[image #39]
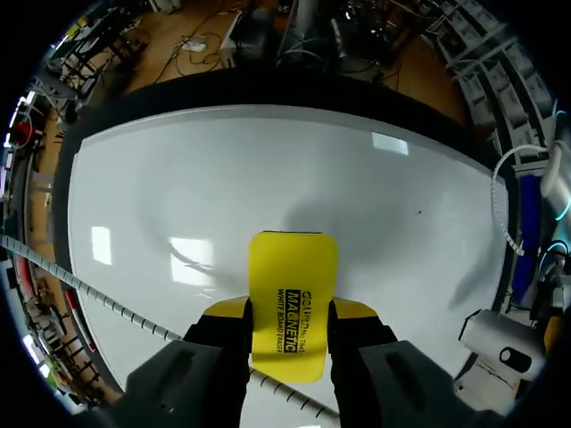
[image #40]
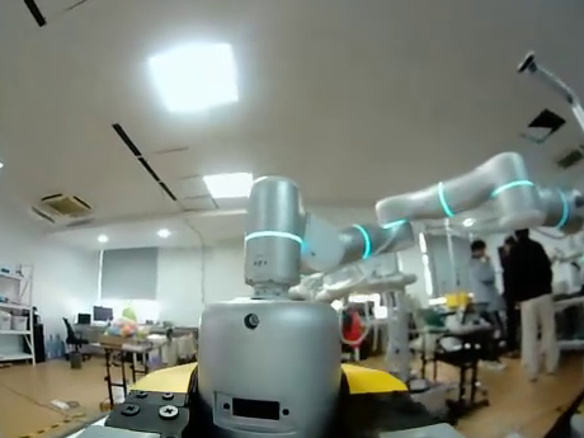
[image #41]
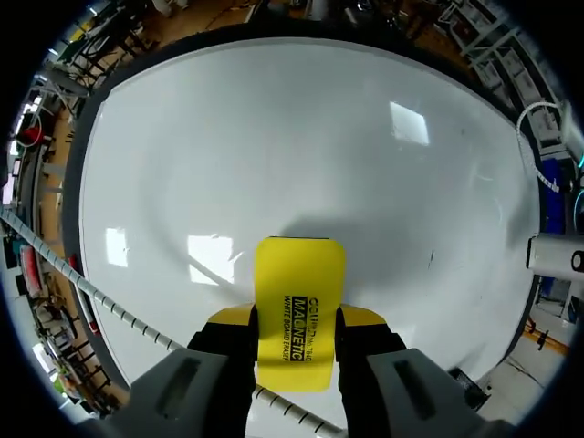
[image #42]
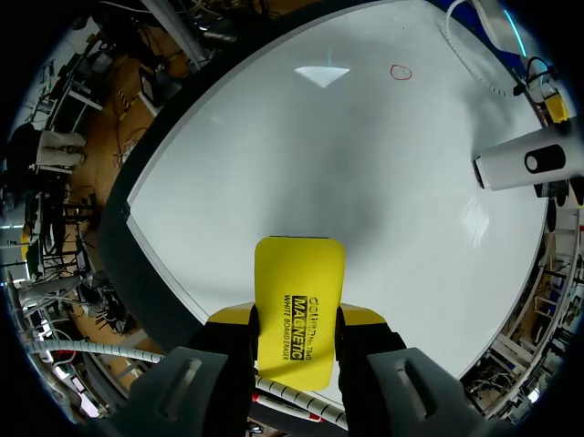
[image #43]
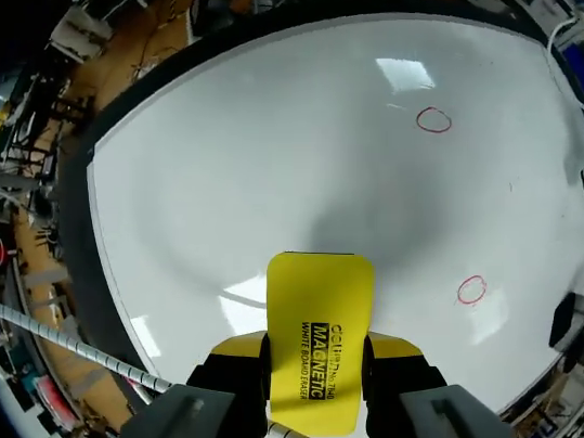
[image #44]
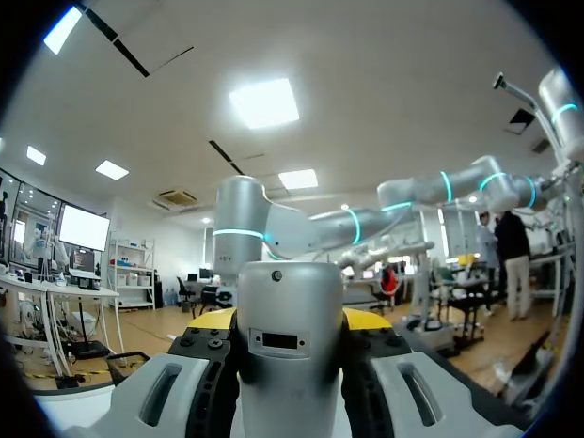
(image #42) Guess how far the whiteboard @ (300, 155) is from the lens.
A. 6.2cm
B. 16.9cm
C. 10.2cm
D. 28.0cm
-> B
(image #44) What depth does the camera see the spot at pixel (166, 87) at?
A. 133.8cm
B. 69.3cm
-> A
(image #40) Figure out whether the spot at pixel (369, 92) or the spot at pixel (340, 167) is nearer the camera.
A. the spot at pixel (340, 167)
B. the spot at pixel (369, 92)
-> B
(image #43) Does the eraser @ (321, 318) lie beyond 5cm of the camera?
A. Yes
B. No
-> A
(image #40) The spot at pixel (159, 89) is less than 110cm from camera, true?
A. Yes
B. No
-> B
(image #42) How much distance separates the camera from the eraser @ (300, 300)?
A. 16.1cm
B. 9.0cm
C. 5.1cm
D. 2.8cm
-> B
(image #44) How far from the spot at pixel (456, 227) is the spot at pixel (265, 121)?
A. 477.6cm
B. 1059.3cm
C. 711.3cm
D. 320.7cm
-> A
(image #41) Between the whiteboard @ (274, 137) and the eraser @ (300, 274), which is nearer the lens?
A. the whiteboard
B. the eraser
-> B
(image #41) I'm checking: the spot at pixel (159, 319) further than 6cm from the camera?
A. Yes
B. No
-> A
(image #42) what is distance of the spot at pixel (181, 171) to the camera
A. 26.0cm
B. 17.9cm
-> B
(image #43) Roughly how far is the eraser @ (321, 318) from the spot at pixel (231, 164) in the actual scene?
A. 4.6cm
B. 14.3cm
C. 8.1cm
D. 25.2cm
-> B
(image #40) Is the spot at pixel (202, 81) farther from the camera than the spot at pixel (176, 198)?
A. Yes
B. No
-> B
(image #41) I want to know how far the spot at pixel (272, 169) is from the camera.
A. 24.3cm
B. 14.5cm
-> B
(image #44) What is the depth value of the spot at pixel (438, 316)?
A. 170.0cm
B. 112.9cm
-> A
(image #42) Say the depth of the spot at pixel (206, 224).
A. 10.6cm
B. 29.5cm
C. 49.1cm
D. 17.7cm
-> D
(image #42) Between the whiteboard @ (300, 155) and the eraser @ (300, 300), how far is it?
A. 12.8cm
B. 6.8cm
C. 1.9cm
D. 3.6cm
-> A
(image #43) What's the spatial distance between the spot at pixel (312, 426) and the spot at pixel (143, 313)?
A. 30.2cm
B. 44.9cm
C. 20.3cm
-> C
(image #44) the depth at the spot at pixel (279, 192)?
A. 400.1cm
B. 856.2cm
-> A
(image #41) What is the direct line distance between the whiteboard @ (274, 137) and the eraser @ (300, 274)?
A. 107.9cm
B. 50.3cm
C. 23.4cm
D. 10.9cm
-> D
